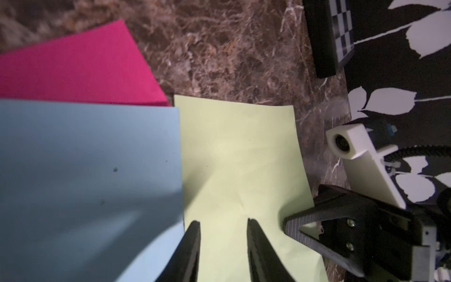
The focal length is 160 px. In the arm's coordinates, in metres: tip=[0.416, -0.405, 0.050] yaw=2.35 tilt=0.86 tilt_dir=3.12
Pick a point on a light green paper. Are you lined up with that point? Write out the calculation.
Light green paper: at (243, 172)
Going straight down, the gripper lands at: (197, 212)
Gap right in the image ≈ 0.047 m
Gap up in the image ≈ 0.024 m
Image right, in the arm's axes = (cos(yaw), sin(yaw)) = (cos(2.35), sin(2.35)) = (-0.703, 0.711)
Image up, in the arm's axes = (-sin(yaw), cos(yaw)) = (-0.711, -0.703)
Move = gap right * image right + gap up * image up = 0.047 * (-0.703, 0.711) + 0.024 * (-0.711, -0.703) = (-0.050, 0.017) m
Target = tip + move = (0.416, -0.405) + (-0.050, 0.017) = (0.366, -0.388) m
Distance to move = sqrt((-0.050)^2 + 0.017^2) = 0.053 m
Lined up (within 0.02 m)? 0.053 >= 0.02, so no
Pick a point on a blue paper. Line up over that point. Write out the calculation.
Blue paper: at (91, 204)
Going straight down, the gripper lands at: (197, 212)
Gap right in the image ≈ -0.062 m
Gap up in the image ≈ 0.017 m
Image right, in the arm's axes = (cos(yaw), sin(yaw)) = (cos(2.35), sin(2.35)) = (-0.703, 0.711)
Image up, in the arm's axes = (-sin(yaw), cos(yaw)) = (-0.711, -0.703)
Move = gap right * image right + gap up * image up = -0.062 * (-0.703, 0.711) + 0.017 * (-0.711, -0.703) = (0.031, -0.056) m
Target = tip + move = (0.416, -0.405) + (0.031, -0.056) = (0.447, -0.461) m
Distance to move = sqrt(0.031^2 + (-0.056)^2) = 0.064 m
Lined up to begin with (within 0.02 m)? 0.064 >= 0.02, so no
